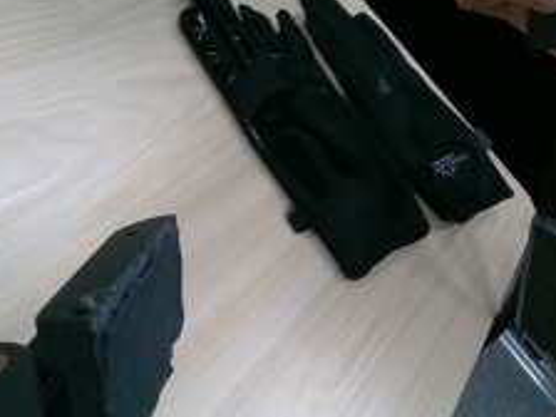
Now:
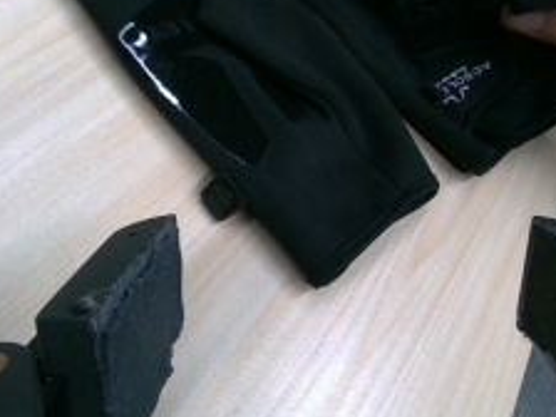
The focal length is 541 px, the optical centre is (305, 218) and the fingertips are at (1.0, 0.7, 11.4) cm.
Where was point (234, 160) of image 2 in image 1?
[308, 197]
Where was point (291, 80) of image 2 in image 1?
[342, 152]
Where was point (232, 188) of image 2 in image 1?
[307, 214]
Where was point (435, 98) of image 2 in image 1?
[433, 172]
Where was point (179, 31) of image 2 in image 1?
[279, 116]
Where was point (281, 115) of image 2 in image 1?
[336, 173]
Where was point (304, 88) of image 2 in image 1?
[350, 158]
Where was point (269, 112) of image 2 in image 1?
[329, 171]
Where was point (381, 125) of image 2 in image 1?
[395, 185]
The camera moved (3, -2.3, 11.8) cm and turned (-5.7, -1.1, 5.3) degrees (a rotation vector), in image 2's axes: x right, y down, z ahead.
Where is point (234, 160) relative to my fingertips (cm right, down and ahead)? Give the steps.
Match in image 1: (308, 197)
Lens distortion: small
Without the rotation = (308, 197) rotated by (5.7, 1.1, -5.3) degrees = (314, 142)
Shift in x = 314 - 234 = 80 px
Pixels from centre = 314 - 305 = 9 px
Depth = (focal length × move right - pixels from centre × move ahead) / shift = (541 × 3 - 9 × 11.8) / 80 = (1623 - 106.2) / 80 = 1516.8 / 80 = 19.0 cm
Right of the camera = (x - centre x) × depth / focal length = (234 - 305) × 19.0 / 541 = -2.5 cm
Down from the camera = (y - centre y) × depth / focal length = (160 - 218) × 19.0 / 541 = -2.0 cm
From the fingertips = (right, down, depth) - fingertips = (-2.5, -2.0, 19.0) - (1.0, 0.7, 11.4) = (-3.5, -2.7, 7.6) cm
Between the fingers? no
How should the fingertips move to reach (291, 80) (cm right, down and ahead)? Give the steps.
Match in image 1: (342, 152)
Lens distortion: small
Without the rotation = (342, 152) rotated by (5.7, 1.1, -5.3) degrees = (344, 93)
Shift in x = 344 - 291 = 53 px
Pixels from centre = 344 - 305 = 39 px
Depth = (focal length × move right - pixels from centre × move ahead) / shift = (541 × 3 - 39 × 11.8) / 53 = (1623 - 460.2) / 53 = 1162.8 / 53 = 21.9 cm
Right of the camera = (x - centre x) × depth / focal length = (291 - 305) × 21.9 / 541 = -0.6 cm
Down from the camera = (y - centre y) × depth / focal length = (80 - 218) × 21.9 / 541 = -5.6 cm
From the fingertips = (right, down, depth) - fingertips = (-0.6, -5.6, 21.9) - (1.0, 0.7, 11.4) = (-1.6, -6.3, 10.5) cm
Between the fingers? no
